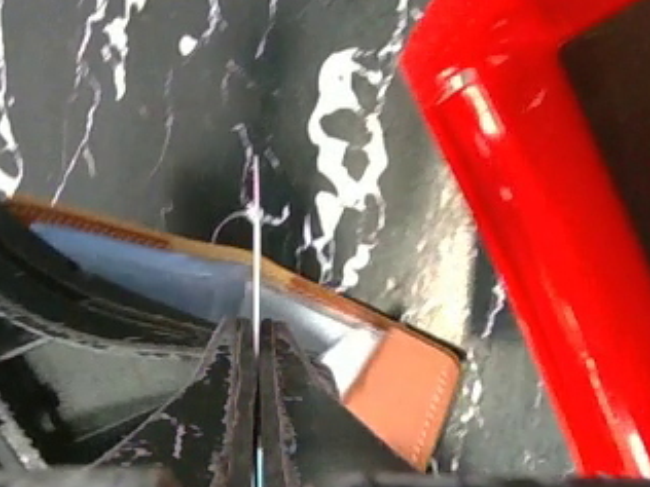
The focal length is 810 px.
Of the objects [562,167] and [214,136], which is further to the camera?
[214,136]

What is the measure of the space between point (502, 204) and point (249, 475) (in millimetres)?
103

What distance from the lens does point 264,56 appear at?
0.788 ft

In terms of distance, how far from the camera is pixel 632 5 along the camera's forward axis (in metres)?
0.177

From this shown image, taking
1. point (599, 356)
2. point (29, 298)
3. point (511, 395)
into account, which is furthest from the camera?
point (511, 395)

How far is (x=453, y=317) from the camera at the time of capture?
0.226 metres

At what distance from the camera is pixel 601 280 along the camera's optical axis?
0.170 m

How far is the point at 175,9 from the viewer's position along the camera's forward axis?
0.253m

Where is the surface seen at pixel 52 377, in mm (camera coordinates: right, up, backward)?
(-68, -33, -197)

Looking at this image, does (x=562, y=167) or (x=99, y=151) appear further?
(x=99, y=151)

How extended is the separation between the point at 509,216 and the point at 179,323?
0.332 feet

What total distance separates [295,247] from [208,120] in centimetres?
5.0

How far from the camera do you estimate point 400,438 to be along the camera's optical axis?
22.5cm

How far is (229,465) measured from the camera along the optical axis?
8.2cm

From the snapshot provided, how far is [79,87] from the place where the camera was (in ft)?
0.928

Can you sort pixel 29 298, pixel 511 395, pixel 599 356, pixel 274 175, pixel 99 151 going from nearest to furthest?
pixel 599 356 < pixel 29 298 < pixel 511 395 < pixel 274 175 < pixel 99 151

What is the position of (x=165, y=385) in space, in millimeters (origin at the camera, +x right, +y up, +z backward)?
(-42, -37, -208)

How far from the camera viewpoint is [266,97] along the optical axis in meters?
0.243

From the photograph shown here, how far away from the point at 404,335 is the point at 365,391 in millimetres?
19

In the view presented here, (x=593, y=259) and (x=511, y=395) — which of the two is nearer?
(x=593, y=259)

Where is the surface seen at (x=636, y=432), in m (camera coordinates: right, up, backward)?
(0.061, -0.037, -0.162)

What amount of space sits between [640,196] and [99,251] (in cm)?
15.3

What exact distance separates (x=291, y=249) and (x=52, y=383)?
0.084 meters
